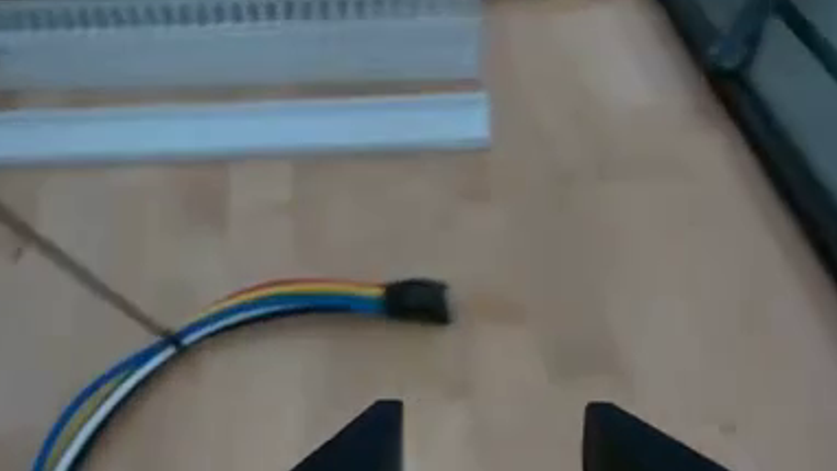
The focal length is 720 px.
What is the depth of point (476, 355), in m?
0.400
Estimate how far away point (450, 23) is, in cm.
49.8
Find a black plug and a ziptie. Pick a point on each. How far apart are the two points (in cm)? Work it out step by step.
Black plug: at (417, 303), depth ≈ 39.4 cm
Ziptie: at (5, 222), depth ≈ 46.4 cm
Offset across the image ≈ 27.7 cm
Depth offset = 46.4 − 39.4 = 7.0 cm
Distance = √(offset across the image² + depth offset²) = √(27.7² + 7.0²) = 28.6 cm
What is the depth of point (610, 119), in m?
0.500
